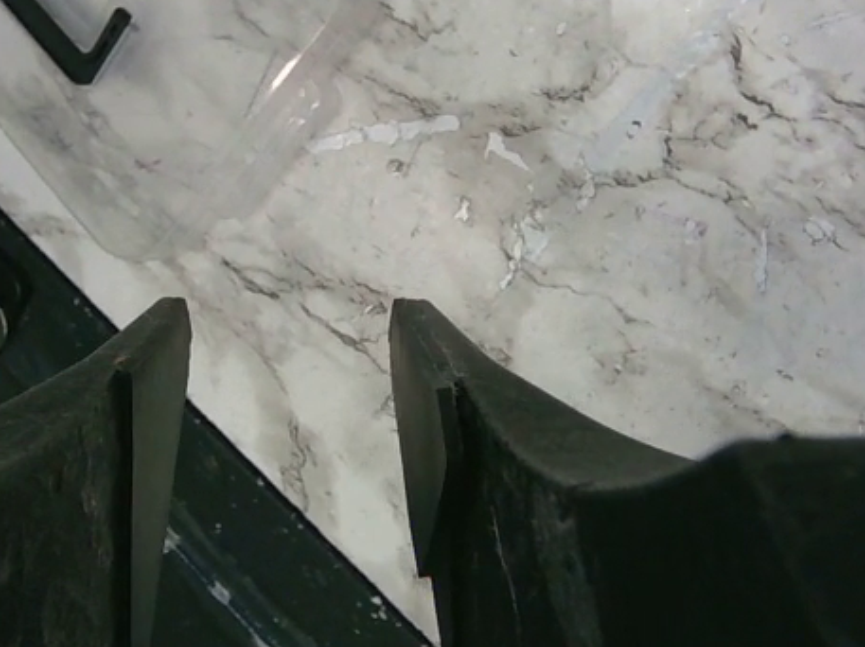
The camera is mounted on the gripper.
Annotating this image, I draw a line starting at the black U-shaped handle and ending at the gripper. Does it head right or left? right
To drag a cursor across this photo from the black U-shaped handle to the marble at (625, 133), which way would you move the mouse, right or left? right
In a list sorted by decreasing x-coordinate, would an object exactly at the image centre come after or before the marble? after
